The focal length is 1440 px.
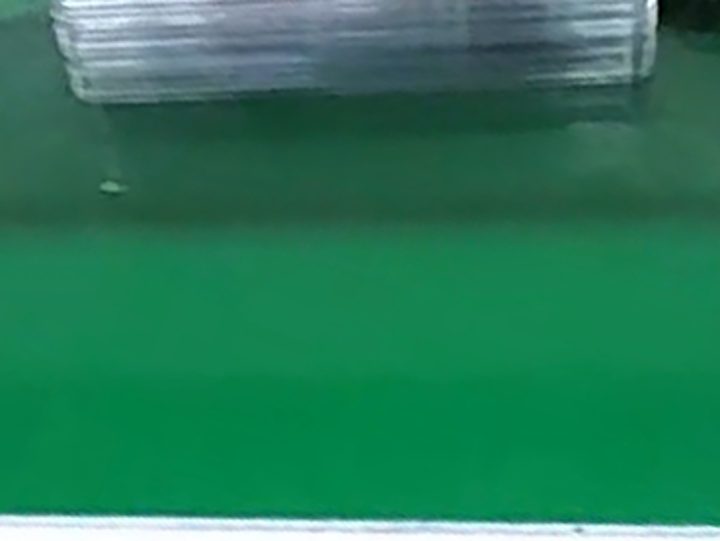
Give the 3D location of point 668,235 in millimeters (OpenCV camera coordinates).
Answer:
(116, -13, 536)

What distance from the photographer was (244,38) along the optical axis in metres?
0.589

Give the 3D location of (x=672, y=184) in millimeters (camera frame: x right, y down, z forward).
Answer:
(118, -33, 538)

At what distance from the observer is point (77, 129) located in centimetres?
59.0

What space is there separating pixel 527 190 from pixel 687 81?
0.076 m

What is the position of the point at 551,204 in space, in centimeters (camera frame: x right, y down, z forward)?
(7.4, -2.6, 55.4)

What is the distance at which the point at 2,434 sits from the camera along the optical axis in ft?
1.802

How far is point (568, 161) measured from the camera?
0.553 m

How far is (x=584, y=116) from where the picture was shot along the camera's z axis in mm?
555

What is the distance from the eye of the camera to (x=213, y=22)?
0.583 metres

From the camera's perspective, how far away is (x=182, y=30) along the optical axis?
22.94 inches

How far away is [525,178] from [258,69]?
0.123 metres

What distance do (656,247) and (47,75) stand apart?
26.8 centimetres

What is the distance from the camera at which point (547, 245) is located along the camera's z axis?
0.552 meters

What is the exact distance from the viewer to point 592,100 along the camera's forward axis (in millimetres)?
558
